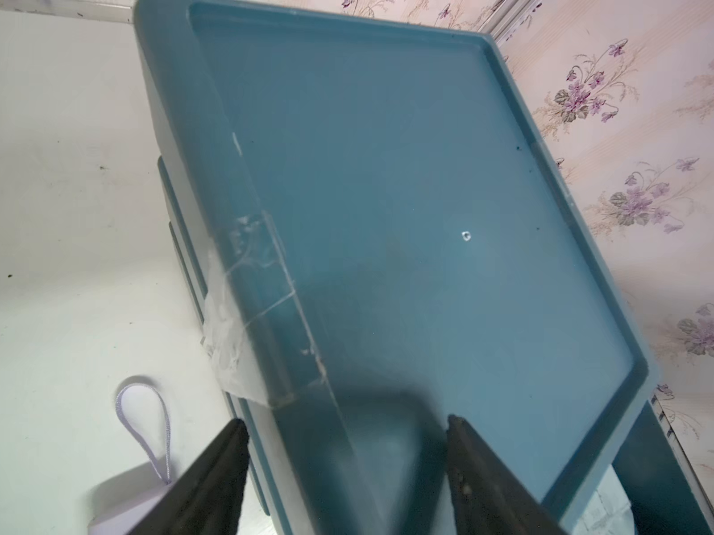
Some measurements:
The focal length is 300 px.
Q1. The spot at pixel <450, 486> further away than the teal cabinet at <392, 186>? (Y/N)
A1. N

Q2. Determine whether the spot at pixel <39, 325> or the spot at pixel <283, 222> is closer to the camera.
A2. the spot at pixel <283, 222>

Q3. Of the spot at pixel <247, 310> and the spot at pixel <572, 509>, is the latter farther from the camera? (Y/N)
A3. Y

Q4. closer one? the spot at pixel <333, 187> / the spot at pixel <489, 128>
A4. Looks like the spot at pixel <333, 187>.

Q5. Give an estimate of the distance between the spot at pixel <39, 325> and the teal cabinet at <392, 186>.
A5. Approximately 28.5 centimetres.

